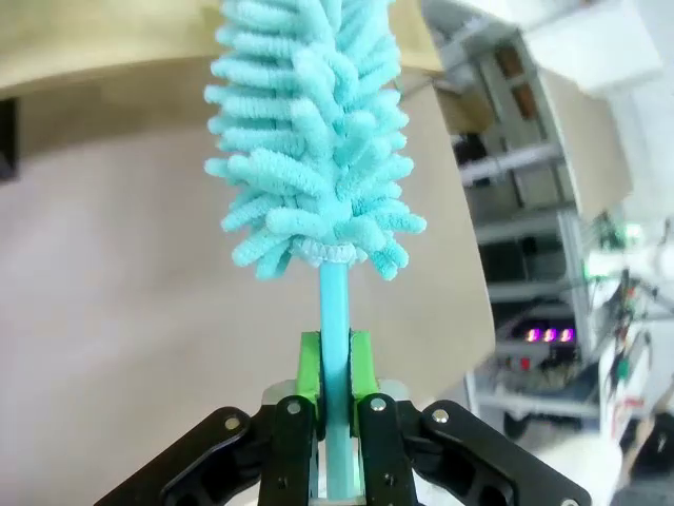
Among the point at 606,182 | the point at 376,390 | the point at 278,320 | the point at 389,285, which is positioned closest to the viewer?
the point at 376,390

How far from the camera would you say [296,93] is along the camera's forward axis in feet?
0.375

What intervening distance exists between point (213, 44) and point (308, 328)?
301 mm

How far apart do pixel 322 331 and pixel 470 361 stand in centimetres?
50.4

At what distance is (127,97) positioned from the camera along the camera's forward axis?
1.062ft

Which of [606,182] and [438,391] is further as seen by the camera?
[606,182]

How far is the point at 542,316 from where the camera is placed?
1.897 m

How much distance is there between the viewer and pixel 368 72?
12.3cm

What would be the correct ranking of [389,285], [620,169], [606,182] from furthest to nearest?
[620,169], [606,182], [389,285]

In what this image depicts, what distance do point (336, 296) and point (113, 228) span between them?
27.8 centimetres

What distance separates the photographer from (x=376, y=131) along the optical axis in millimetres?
122

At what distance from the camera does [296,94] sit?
115mm

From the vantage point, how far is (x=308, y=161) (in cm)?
11.7

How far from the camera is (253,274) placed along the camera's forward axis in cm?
38.6

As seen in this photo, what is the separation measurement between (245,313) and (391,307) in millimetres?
194

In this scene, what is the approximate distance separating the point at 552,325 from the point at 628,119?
1581 millimetres

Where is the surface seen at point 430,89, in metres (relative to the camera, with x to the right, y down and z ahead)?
(0.154, -0.281, 0.580)

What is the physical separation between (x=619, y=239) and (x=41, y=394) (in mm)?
2090

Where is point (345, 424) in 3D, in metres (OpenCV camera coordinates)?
(0.003, 0.062, 0.134)

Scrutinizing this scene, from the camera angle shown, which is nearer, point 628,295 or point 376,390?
point 376,390

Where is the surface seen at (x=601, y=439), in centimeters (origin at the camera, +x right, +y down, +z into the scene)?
(36.4, 24.8, 39.4)

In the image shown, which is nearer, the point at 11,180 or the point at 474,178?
the point at 11,180

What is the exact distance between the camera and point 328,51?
0.110 metres
